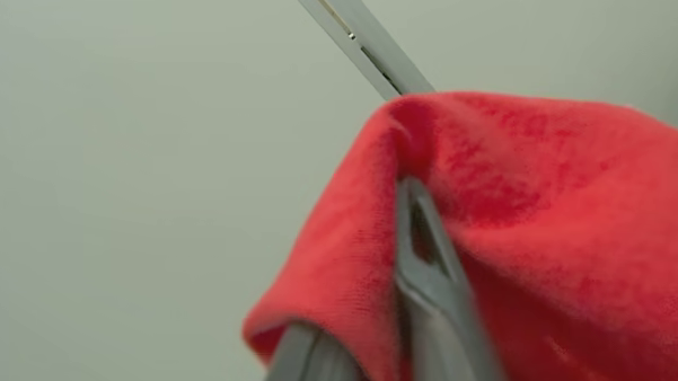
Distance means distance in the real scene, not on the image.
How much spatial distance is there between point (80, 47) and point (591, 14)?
91.8 centimetres

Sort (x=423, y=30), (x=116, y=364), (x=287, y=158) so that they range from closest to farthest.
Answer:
(x=116, y=364) < (x=287, y=158) < (x=423, y=30)

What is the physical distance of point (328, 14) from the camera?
0.733 meters

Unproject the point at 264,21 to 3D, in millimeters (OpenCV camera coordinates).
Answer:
(-91, -210, 676)

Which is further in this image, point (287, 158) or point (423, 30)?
point (423, 30)

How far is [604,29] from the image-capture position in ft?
3.418

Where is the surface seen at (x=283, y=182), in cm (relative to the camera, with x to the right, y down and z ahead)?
(-6.1, -1.1, 63.3)

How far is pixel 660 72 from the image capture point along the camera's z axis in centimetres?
110.3

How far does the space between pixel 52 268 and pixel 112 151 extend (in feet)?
0.399

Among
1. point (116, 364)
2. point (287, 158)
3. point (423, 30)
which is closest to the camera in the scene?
point (116, 364)

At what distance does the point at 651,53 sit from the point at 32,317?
3.875 feet

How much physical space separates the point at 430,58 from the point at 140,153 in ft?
1.453

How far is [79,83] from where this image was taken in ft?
1.777

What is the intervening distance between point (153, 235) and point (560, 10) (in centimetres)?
83.0

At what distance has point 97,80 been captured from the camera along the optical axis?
55.2cm

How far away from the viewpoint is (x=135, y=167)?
1.814 feet

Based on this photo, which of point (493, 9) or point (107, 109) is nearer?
point (107, 109)

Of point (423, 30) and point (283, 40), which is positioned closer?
point (283, 40)

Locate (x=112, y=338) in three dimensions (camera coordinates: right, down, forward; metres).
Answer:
(-0.202, 0.133, 0.507)

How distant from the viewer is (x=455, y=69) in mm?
820

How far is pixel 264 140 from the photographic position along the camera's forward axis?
63.4 cm

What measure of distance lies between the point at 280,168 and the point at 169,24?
0.201 m

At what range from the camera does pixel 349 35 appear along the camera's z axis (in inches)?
29.15
